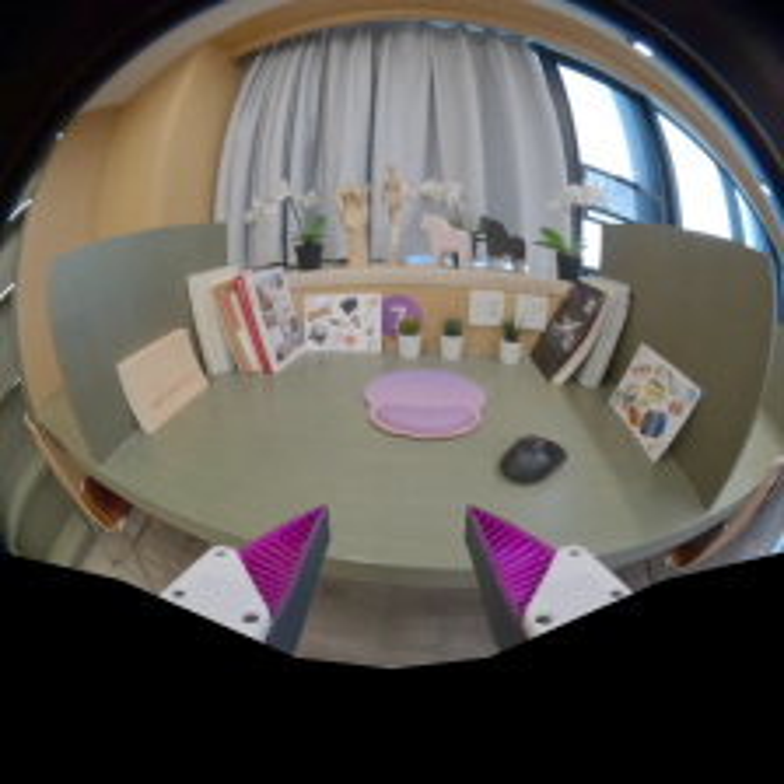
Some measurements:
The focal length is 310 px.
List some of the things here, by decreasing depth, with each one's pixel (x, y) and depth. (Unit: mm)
- book: [351, 323], 785 mm
- white orchid plant: [309, 232], 773 mm
- wooden mannequin figure: [393, 190], 769 mm
- pink horse figurine: [446, 239], 738 mm
- small potted plant: [407, 327], 733 mm
- white orchid plant: [439, 190], 730 mm
- small potted plant: [453, 327], 725 mm
- wooden mannequin figure: [351, 204], 711 mm
- small potted plant: [509, 334], 710 mm
- book: [278, 323], 703 mm
- book: [218, 358], 692 mm
- book: [222, 292], 609 mm
- book: [568, 337], 602 mm
- book: [596, 362], 572 mm
- white orchid plant: [575, 194], 545 mm
- beige card: [159, 379], 499 mm
- black computer mouse: [530, 460], 362 mm

